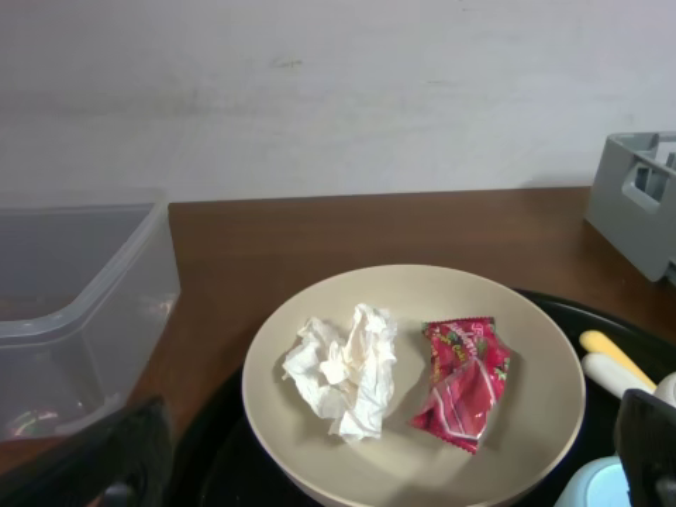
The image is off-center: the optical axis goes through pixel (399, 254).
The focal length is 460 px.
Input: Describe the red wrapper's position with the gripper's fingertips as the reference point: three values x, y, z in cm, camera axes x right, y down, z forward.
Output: (4.8, 3.2, 20.8)
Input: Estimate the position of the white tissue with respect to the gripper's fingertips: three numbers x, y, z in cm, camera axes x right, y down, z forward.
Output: (-3.7, 3.8, 18.6)
